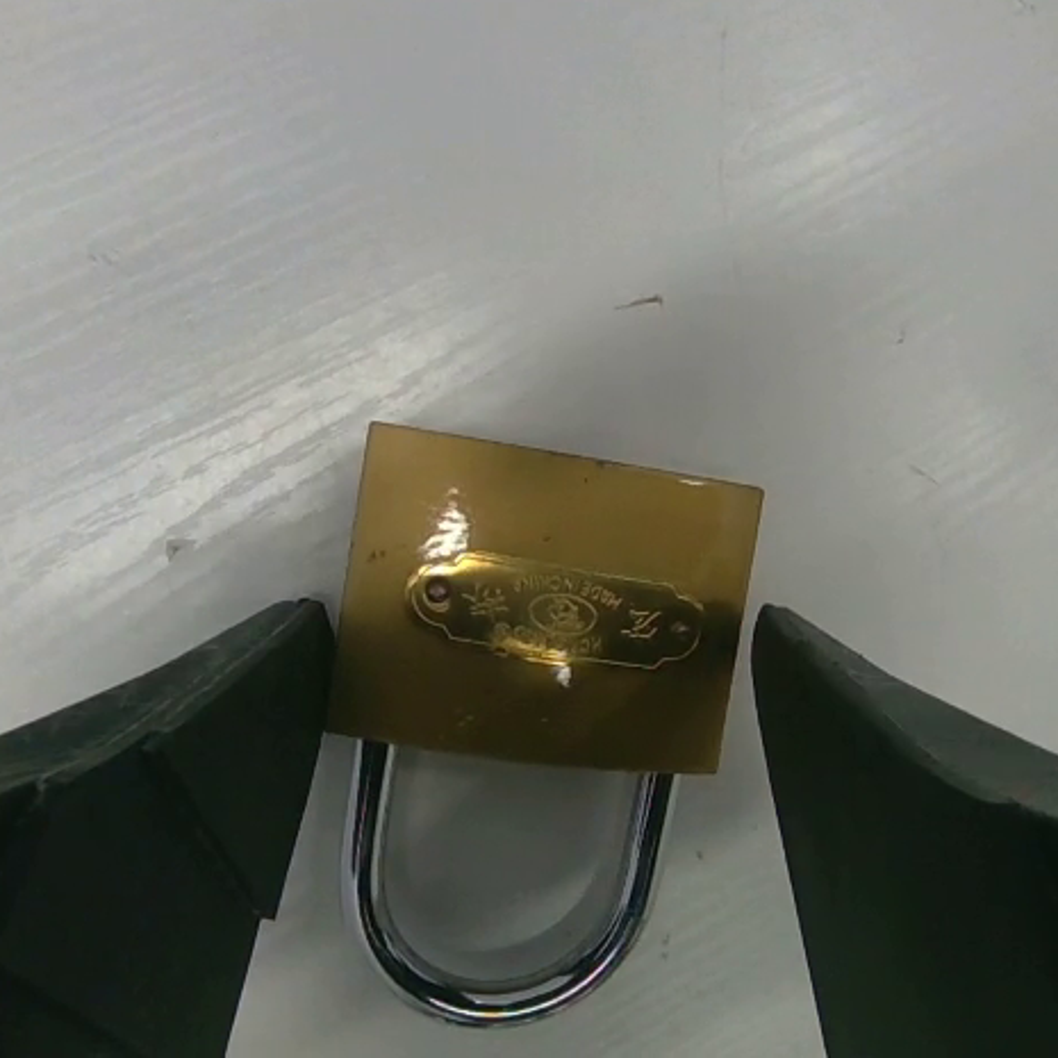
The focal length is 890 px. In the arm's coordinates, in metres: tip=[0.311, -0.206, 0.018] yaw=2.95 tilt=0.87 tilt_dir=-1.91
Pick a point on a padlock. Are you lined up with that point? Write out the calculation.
Padlock: pixel (544, 604)
Spot straight below the gripper: (539, 617)
Error right in the image ≈ -0.001 m
Error up in the image ≈ 0.003 m
Image right, in the arm's axes = (cos(yaw), sin(yaw)) = (cos(2.95), sin(2.95)) = (-0.982, 0.190)
Image up, in the arm's axes = (-sin(yaw), cos(yaw)) = (-0.190, -0.982)
Move = error right × image right + error up × image up = -0.001 × (-0.982, 0.190) + 0.003 × (-0.190, -0.982) = (0.000, -0.003) m
Goal = tip + move = (0.311, -0.206) + (0.000, -0.003) = (0.311, -0.209) m
Length of the move = √(0.000² + (-0.003)²) = 0.003 m
Lined up (within 0.02 m)? 0.003 < 0.02, so yes
